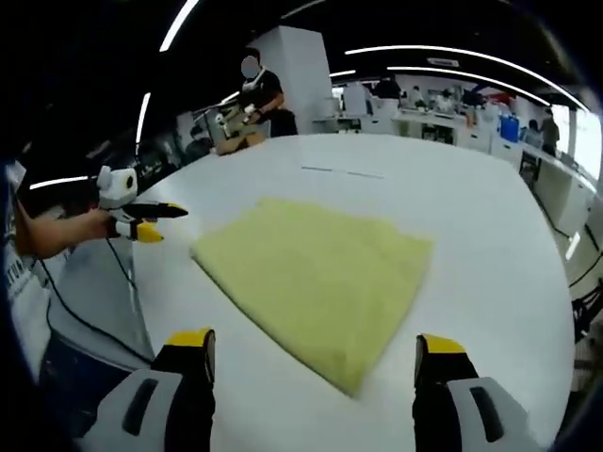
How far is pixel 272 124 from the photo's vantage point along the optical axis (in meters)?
1.499

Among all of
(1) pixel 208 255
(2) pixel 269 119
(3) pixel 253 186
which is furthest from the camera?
(2) pixel 269 119

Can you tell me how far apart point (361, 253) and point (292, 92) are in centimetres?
288.1

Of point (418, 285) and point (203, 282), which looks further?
point (203, 282)

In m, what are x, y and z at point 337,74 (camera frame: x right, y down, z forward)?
(0.733, -4.641, 4.114)

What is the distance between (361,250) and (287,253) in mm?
105

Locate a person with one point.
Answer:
(259, 89)

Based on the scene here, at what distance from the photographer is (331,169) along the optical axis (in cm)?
55.6

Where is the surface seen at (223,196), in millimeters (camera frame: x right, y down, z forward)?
(-265, -135, 552)

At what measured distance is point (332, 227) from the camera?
1.043ft

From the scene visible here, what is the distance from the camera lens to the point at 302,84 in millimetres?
2249

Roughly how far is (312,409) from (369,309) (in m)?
0.117

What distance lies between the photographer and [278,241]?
31.8 cm

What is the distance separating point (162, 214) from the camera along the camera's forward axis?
30.5 centimetres

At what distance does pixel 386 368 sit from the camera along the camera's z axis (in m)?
0.141

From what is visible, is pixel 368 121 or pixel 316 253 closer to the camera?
pixel 316 253

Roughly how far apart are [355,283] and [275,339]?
11.0 cm

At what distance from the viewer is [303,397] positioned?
0.135 metres
